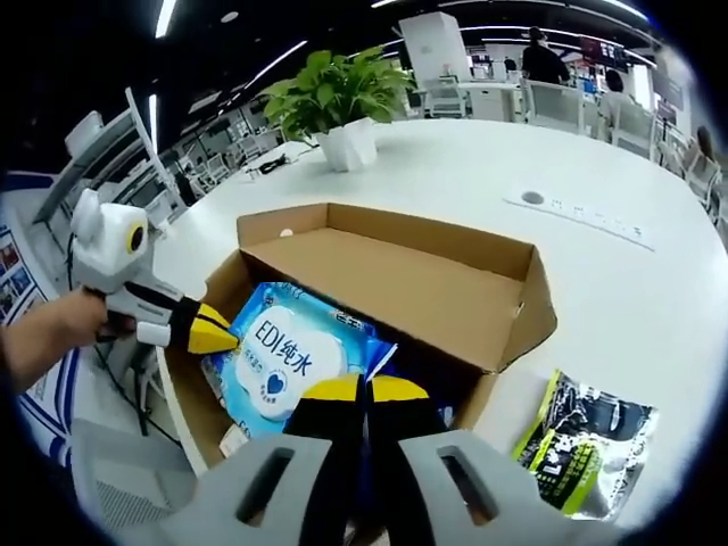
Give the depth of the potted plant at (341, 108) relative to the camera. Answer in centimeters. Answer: 46.3 cm
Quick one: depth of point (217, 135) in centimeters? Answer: 467.0 cm
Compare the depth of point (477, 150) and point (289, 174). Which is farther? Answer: point (289, 174)
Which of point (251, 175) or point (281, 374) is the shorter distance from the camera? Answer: point (281, 374)
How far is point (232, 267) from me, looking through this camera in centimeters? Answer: 26.5 cm
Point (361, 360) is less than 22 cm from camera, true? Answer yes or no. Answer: yes
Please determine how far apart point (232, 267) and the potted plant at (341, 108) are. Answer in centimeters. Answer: 43.3 cm
